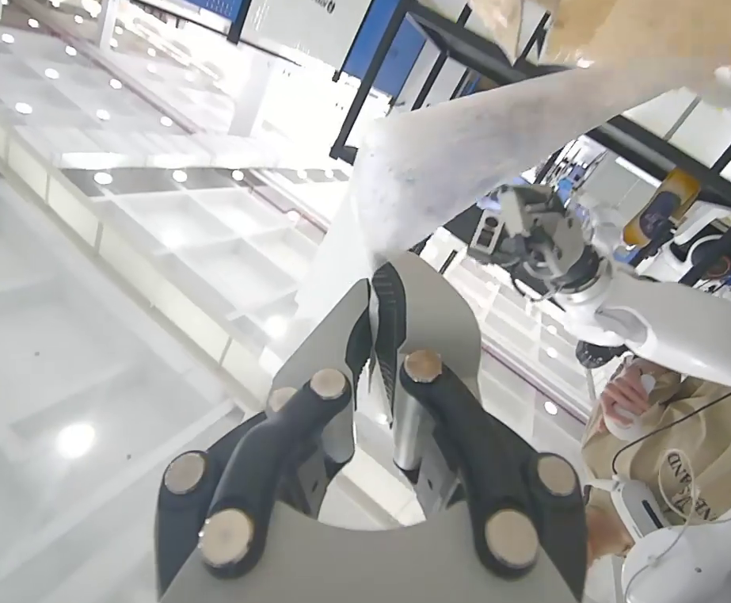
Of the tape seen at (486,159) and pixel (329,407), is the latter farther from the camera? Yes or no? No
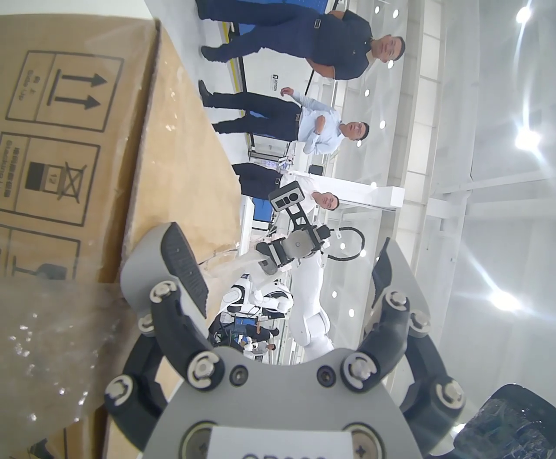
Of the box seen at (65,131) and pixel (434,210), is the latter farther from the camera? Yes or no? Yes
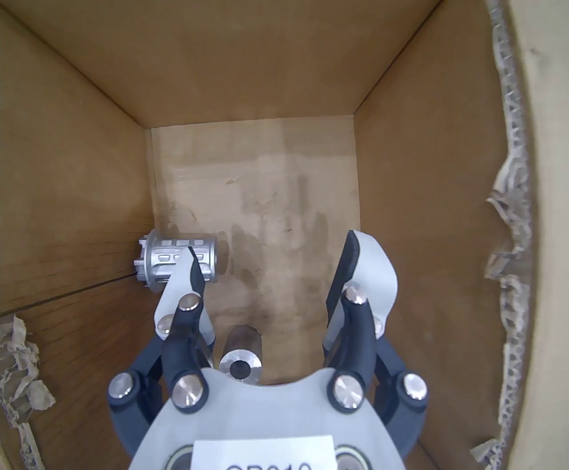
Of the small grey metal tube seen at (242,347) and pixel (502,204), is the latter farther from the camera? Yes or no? No
